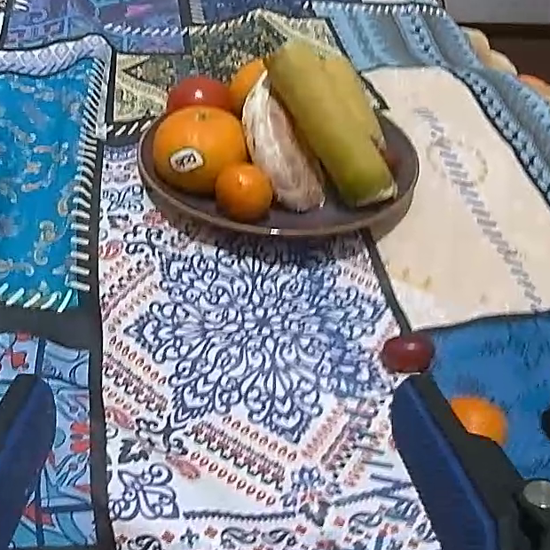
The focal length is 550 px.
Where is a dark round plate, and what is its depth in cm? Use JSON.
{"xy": [335, 217], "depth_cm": 32.8}
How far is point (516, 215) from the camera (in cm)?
36.0
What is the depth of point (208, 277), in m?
0.311
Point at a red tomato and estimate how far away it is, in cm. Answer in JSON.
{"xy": [197, 90], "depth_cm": 37.3}
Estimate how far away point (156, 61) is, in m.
0.495
